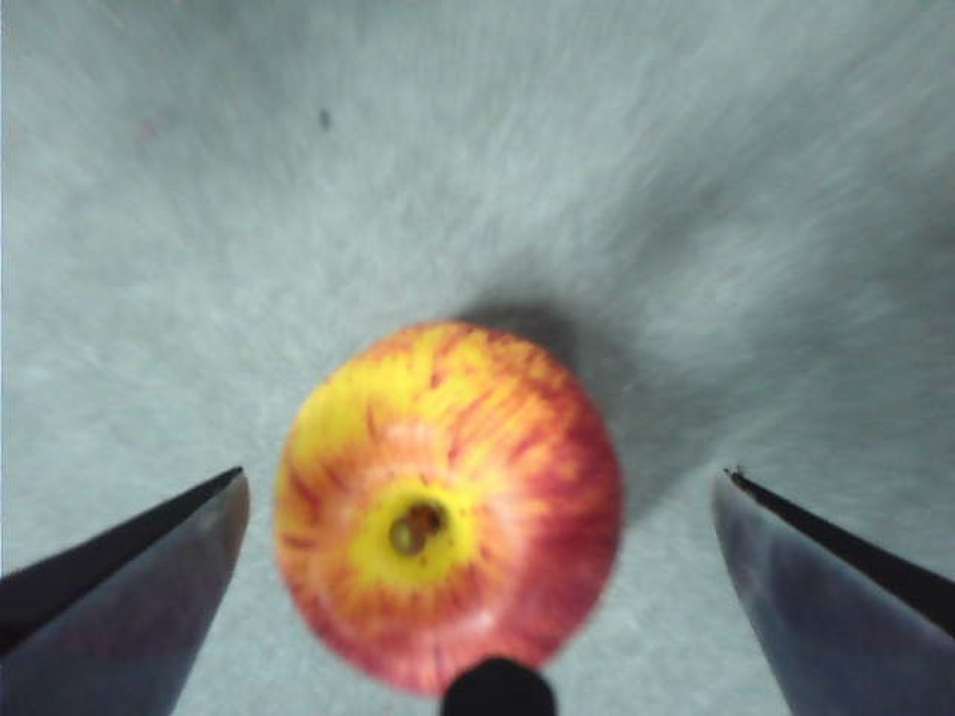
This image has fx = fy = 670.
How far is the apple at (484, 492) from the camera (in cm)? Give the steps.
Real span ≈ 7.0 cm
Edge pixels: (277, 550), (615, 457)
Span in the image = √((615 − 277)² + (550 − 457)²) = 351 px
Distance from the camera = focal length × real span ÷ span in the image = 670 × 7.0 ÷ 351 = 13.4 cm
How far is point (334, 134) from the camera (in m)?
0.18
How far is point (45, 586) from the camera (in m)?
0.08
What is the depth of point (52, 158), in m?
0.19
